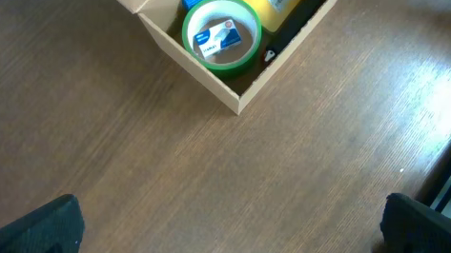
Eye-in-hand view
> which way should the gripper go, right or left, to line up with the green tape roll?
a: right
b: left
b
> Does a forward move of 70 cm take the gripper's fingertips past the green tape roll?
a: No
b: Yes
b
